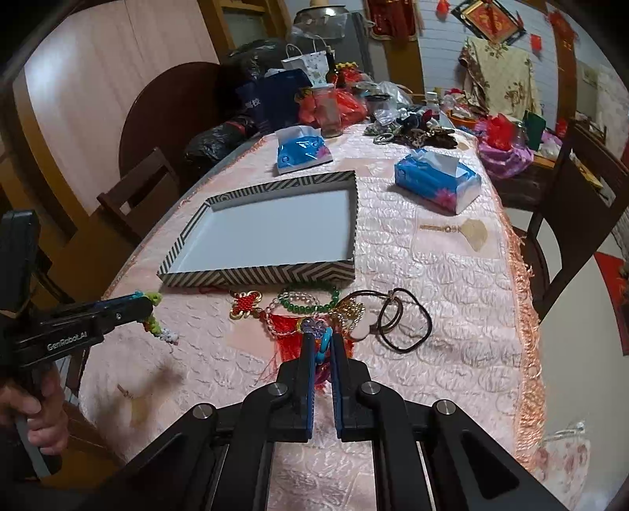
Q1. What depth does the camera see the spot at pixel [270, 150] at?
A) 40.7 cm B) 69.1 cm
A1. B) 69.1 cm

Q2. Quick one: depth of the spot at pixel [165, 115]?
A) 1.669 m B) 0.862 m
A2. B) 0.862 m

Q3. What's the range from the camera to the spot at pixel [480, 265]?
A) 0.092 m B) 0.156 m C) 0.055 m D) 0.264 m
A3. D) 0.264 m

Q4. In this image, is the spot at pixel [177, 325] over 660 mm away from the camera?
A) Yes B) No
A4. B) No

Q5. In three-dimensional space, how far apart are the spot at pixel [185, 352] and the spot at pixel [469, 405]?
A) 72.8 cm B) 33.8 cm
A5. B) 33.8 cm

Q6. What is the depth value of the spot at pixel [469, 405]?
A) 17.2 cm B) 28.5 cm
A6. A) 17.2 cm

